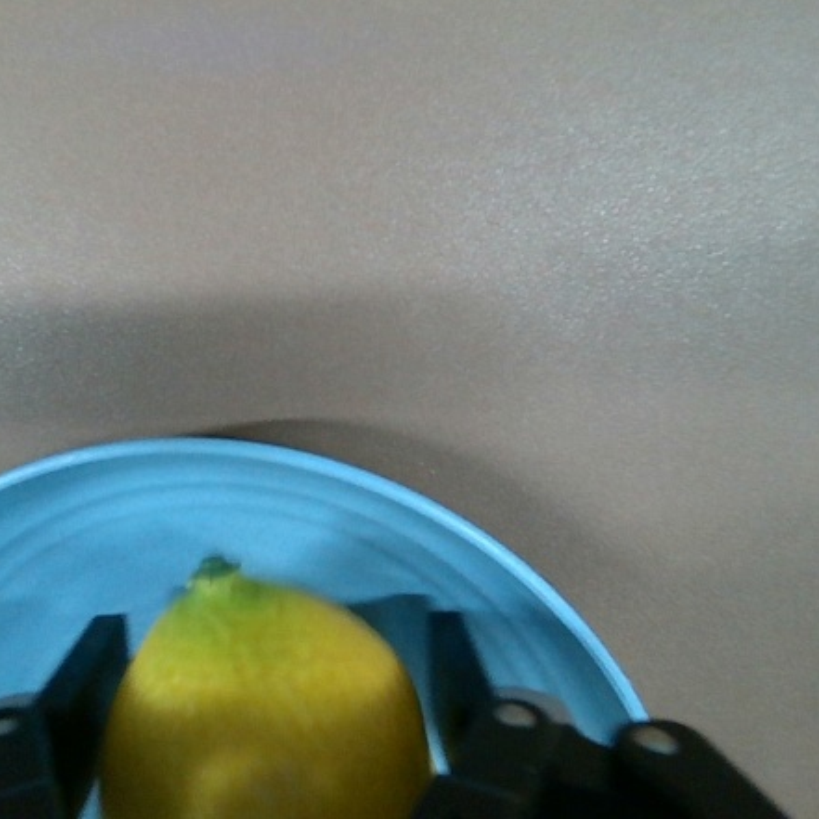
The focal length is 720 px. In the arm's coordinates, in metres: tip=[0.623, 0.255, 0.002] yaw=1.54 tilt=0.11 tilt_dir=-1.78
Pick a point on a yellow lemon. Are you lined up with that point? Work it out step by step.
Yellow lemon: at (266, 719)
Going straight down, the gripper lands at: (278, 637)
Error right in the picture: about 0.006 m
Error up in the picture: about 0.008 m (as if seen from straight overhead; perspective puts the point's pixel below the landing spot)
Picture right, in the arm's axes = (cos(yaw), sin(yaw)) = (cos(1.54), sin(1.54)) = (0.031, 1.000)
Picture up, in the arm's axes = (-sin(yaw), cos(yaw)) = (-1.000, 0.031)
Move = error right * picture right + error up * picture up = 0.006 * (0.031, 1.000) + 0.008 * (-1.000, 0.031) = (-0.008, 0.006) m
Goal = tip + move = (0.623, 0.255) + (-0.008, 0.006) = (0.615, 0.261) m
Length of the move = sqrt((-0.008)^2 + 0.006^2) = 0.010 m
Lined up (within 0.02 m)? 0.010 < 0.02, so yes
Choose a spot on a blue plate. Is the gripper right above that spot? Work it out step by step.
Blue plate: at (8, 561)
Going straight down, the gripper lands at: (278, 637)
Error right in the picture: about -0.064 m
Error up in the picture: about 0.017 m
Picture right, in the arm's axes = (cos(yaw), sin(yaw)) = (cos(1.54), sin(1.54)) = (0.031, 1.000)
Picture up, in the arm's axes = (-sin(yaw), cos(yaw)) = (-1.000, 0.031)
Move = error right * picture right + error up * picture up = -0.064 * (0.031, 1.000) + 0.017 * (-1.000, 0.031) = (-0.019, -0.063) m
Goal = tip + move = (0.623, 0.255) + (-0.019, -0.063) = (0.604, 0.192) m
Length of the move = sqrt((-0.019)^2 + (-0.063)^2) = 0.066 m
Lined up (within 0.02 m)? 0.066 >= 0.02, so no
